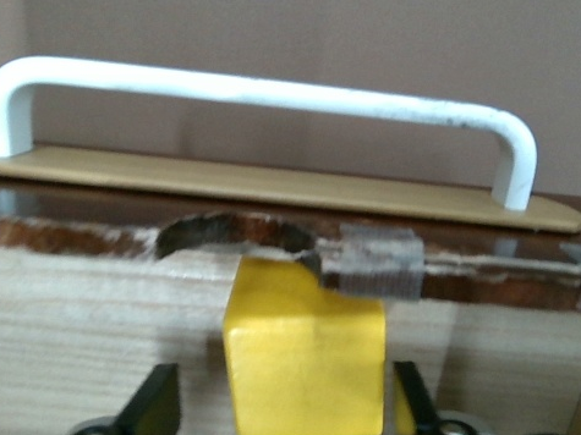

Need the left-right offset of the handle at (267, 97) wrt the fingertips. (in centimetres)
left 0.3

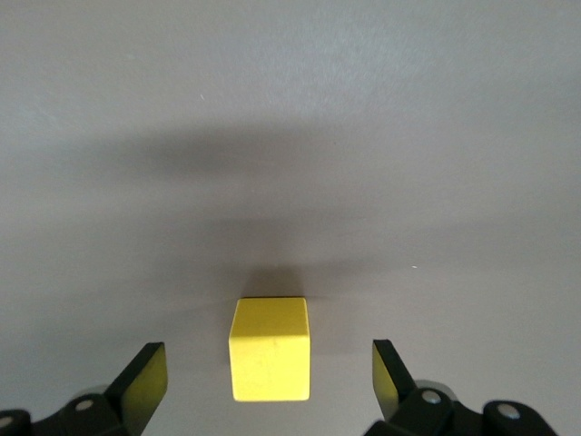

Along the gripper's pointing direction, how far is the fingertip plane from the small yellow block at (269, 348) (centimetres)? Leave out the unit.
4.3

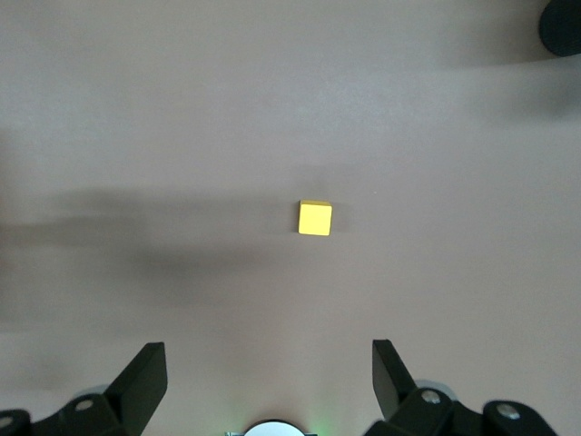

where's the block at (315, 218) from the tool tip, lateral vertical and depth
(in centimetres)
right 5.1, up 1.3 and forward 40.5

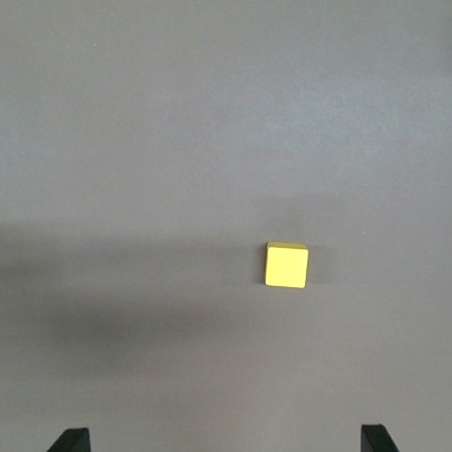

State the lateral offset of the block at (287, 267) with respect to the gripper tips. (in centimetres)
right 5.3

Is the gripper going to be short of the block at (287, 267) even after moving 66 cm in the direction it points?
No

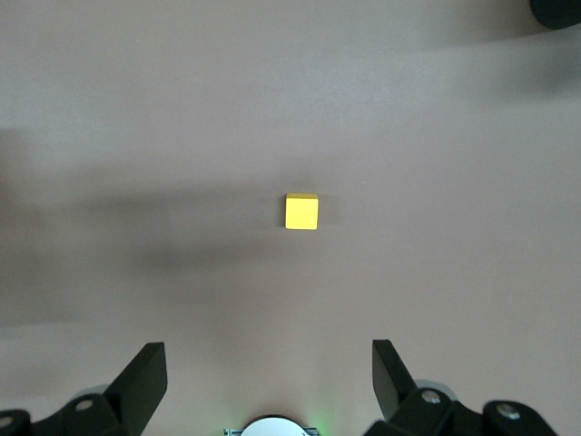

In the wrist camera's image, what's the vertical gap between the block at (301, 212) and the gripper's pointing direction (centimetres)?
up 2.6

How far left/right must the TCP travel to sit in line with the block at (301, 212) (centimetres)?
right 2.8

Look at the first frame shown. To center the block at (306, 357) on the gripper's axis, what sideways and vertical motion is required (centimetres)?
right 0.7 and up 1.6

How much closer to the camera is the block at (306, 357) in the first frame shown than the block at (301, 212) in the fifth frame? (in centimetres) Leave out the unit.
40.2

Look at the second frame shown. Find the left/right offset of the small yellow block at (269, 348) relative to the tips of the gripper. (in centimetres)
left 0.3

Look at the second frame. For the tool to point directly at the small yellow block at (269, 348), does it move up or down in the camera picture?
down

